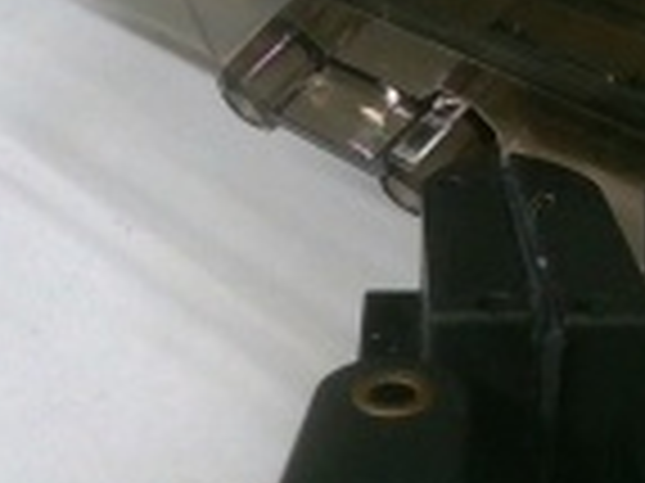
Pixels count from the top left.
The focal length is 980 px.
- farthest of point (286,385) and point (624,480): Point (286,385).
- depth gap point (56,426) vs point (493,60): 3.0 inches.
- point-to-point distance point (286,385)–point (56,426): 1.5 inches.
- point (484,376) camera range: 3.0 inches.
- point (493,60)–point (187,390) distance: 3.6 inches.
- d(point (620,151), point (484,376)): 0.9 inches.
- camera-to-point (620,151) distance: 3.3 inches.
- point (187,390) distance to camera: 6.3 inches.
